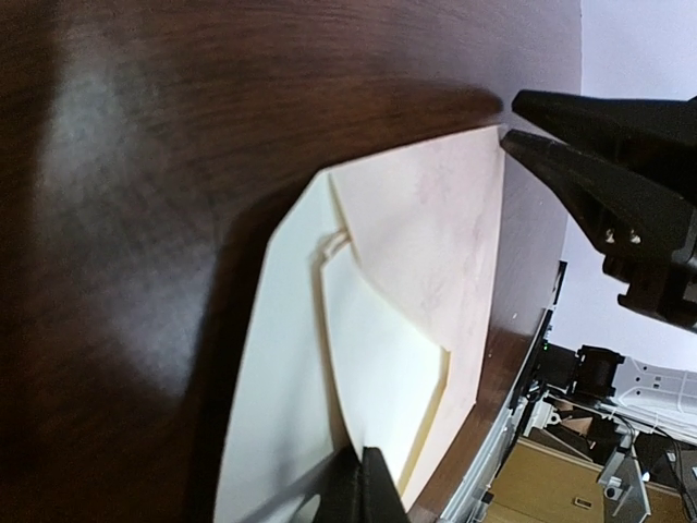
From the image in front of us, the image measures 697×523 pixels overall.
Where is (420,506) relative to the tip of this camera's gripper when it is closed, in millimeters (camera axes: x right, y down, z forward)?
(38, 91, 100)

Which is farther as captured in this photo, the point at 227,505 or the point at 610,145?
the point at 610,145

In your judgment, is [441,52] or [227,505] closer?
[227,505]

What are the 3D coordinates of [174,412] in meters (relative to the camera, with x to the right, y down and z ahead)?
(-0.026, 0.020, 0.046)

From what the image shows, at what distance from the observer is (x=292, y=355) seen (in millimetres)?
62

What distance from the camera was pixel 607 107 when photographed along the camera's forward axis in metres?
0.101

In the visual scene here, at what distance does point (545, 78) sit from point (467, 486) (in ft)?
1.354

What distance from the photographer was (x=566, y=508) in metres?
1.975

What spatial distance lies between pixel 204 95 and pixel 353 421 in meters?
0.078

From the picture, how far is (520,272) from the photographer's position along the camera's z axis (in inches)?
9.24

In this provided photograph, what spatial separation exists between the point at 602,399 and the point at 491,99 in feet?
1.570

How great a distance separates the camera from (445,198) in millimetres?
101

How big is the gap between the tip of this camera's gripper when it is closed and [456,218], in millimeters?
78

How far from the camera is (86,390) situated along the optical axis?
34 millimetres

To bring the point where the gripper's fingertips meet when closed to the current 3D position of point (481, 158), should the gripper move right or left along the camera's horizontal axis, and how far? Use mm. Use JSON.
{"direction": "right", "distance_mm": 42}

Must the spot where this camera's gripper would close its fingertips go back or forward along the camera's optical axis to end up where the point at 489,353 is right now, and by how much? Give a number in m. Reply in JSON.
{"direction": "forward", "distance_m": 0.117}

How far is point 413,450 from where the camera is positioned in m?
0.137

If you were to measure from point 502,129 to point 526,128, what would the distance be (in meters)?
0.046

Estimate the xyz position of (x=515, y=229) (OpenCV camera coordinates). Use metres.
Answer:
(0.087, -0.024, 0.189)

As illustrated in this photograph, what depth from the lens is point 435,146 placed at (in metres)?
0.089

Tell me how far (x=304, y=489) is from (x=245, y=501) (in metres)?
0.019

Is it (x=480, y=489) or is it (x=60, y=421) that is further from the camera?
(x=480, y=489)

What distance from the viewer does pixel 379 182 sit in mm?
72

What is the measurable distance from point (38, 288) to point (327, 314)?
49 mm

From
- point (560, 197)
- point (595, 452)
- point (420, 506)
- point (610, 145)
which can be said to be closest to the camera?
point (610, 145)

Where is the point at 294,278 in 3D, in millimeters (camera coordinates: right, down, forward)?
(-10, 1, 59)

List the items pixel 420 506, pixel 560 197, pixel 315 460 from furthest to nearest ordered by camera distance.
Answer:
pixel 420 506, pixel 560 197, pixel 315 460
